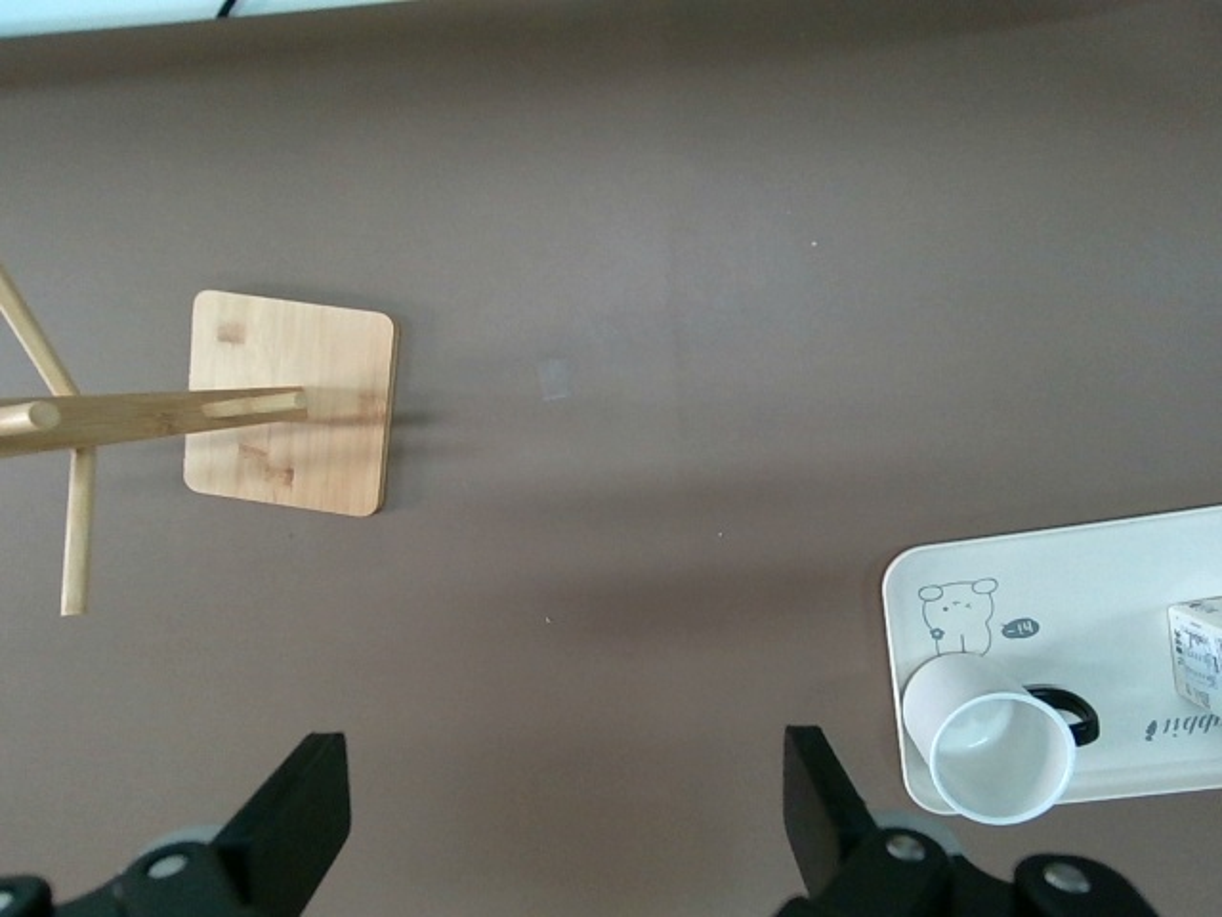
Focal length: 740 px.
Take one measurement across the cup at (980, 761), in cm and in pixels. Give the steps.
Real size ≈ 9.9 cm
Edge pixels: (960, 814), (1013, 679)
Size in the image = √((1013 − 960)² + (814 − 679)²) = 145 px
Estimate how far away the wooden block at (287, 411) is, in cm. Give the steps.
Real size ≈ 16.0 cm
Edge pixels: (276, 503), (301, 302)
Size in the image = √((301 − 276)² + (503 − 302)²) = 203 px
Distance = focal length × real size ÷ size in the image = 740 × 16.0 ÷ 203 = 58.3 cm
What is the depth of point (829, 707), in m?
0.583
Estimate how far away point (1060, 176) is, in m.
0.523
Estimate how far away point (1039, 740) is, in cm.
52.7
